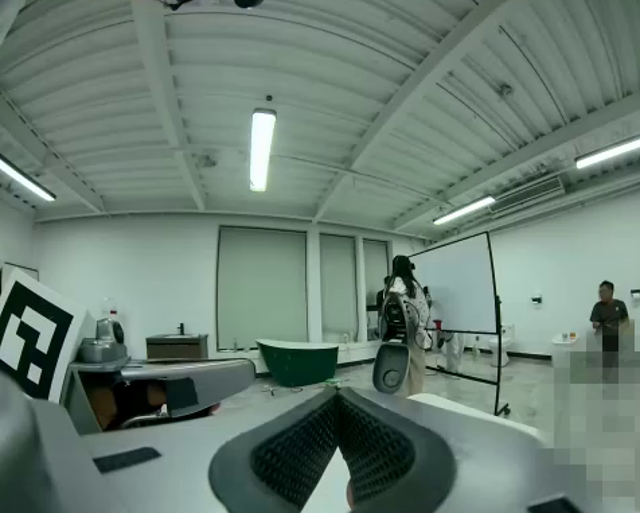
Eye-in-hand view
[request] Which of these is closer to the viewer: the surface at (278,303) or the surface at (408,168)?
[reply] the surface at (408,168)
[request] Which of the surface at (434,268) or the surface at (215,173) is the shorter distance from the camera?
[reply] the surface at (434,268)
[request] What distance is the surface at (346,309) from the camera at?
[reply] 13.5 feet
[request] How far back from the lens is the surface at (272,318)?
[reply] 12.1 feet
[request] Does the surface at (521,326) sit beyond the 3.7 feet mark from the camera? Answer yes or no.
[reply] yes
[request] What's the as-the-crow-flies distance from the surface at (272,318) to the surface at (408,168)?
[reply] 11.4 feet
